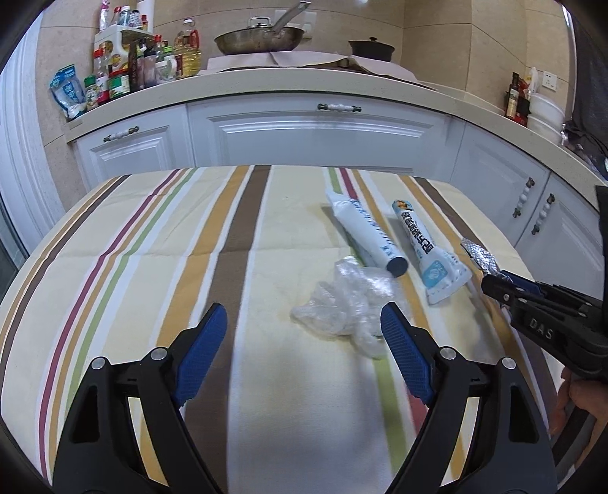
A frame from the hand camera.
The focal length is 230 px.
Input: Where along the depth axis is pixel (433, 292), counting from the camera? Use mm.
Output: approx. 177 millimeters
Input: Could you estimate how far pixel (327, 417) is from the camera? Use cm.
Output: approx. 11.3 centimeters
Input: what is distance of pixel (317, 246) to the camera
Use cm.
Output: approx. 23.0 centimeters
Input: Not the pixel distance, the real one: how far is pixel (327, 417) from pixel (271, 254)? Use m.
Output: approx. 0.149 meters
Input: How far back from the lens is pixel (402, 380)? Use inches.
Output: approx. 5.1 inches
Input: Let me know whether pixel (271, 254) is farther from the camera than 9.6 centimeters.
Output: yes
